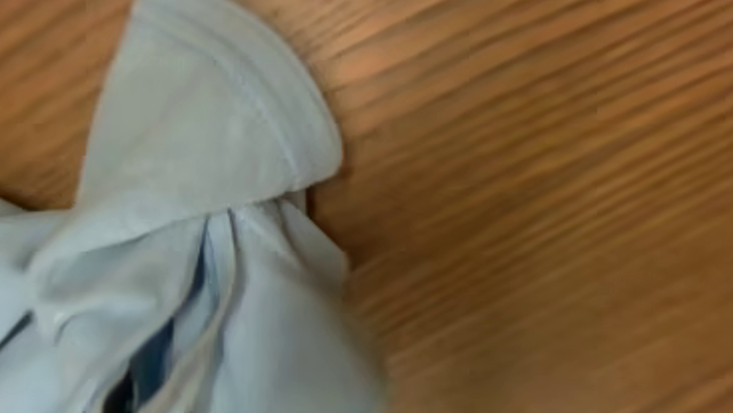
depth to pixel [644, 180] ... 0.227 meters
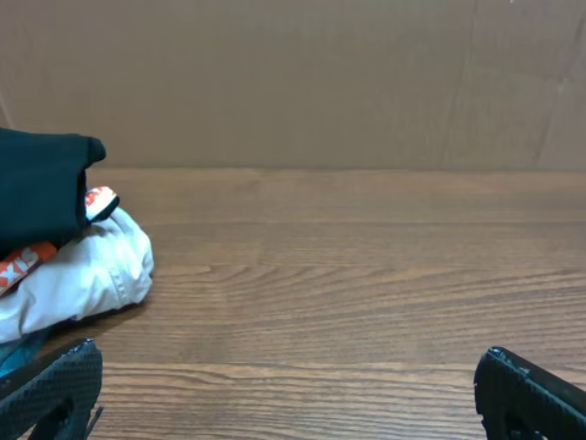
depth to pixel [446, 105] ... 0.571 meters
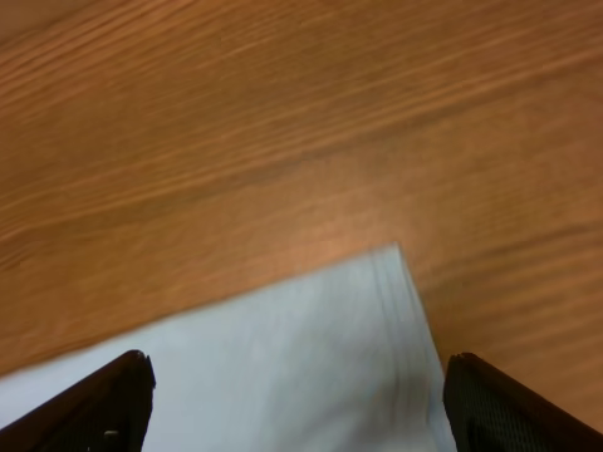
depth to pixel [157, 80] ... 0.269 meters
